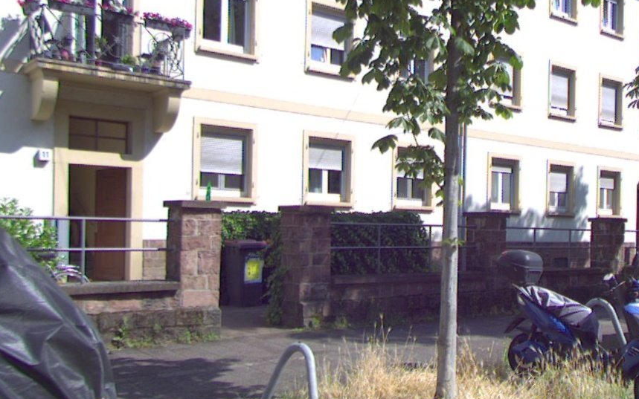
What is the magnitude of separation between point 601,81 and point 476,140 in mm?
6449

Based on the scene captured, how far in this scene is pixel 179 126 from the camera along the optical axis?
50.2ft

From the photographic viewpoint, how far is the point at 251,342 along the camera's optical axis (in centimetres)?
841

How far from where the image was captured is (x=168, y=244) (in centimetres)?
890

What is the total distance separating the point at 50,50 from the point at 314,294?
22.2 feet

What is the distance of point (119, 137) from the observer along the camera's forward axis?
15.4 m

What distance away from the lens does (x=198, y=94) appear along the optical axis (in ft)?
50.9

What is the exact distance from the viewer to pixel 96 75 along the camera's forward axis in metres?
13.8

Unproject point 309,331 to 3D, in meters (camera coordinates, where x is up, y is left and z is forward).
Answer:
(-1.60, 0.12, 9.27)

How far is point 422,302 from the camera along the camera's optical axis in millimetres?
10836

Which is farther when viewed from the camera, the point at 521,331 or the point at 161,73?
the point at 161,73

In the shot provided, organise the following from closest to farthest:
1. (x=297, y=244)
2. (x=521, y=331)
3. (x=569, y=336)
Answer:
(x=569, y=336)
(x=521, y=331)
(x=297, y=244)

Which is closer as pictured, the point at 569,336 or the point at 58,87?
the point at 569,336

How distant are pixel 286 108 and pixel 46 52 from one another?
5.38 metres

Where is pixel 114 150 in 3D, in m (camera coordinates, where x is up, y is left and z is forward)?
(0.96, 4.15, 15.46)

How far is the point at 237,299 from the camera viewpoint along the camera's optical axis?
12088mm

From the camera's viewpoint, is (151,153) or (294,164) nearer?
(151,153)

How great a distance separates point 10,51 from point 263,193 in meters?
5.60

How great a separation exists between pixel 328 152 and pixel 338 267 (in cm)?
715

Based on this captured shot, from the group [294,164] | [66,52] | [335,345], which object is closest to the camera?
[335,345]

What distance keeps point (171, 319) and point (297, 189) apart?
8.60 m

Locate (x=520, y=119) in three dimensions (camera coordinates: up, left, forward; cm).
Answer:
(226, -594, 2149)

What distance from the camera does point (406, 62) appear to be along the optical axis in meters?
5.93
